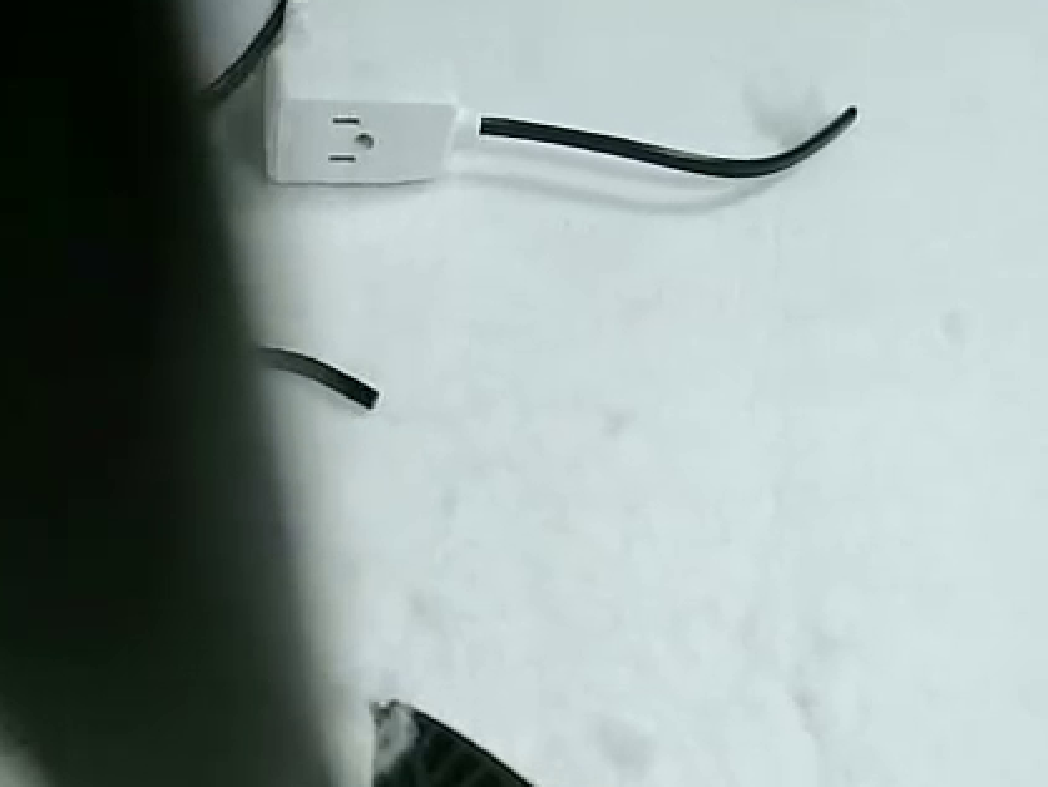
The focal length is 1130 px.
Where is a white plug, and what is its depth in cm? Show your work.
Location: (352, 119)
Endpoints: (265, 79), (434, 177)
Size in pixels = √((434 - 265)² + (177 - 79)²) = 195 px
Real size ≈ 5.0 cm
Distance = focal length · real size / size in pixels = 1130 · 5.0 / 195 = 29.0 cm
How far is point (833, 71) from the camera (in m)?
0.343
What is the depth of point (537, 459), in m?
0.275
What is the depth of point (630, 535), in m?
0.269
